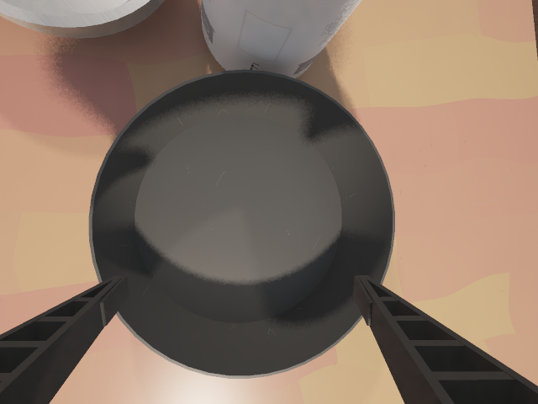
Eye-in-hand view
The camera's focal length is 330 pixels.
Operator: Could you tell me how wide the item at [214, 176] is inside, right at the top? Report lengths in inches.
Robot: 5.7 inches
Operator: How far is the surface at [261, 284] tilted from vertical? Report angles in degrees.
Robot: 90 degrees
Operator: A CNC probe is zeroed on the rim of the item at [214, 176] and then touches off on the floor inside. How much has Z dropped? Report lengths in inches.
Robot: 1.7 inches
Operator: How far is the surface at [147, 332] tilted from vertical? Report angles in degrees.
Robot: 3 degrees
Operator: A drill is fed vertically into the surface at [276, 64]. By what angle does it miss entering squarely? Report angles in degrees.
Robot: 90 degrees
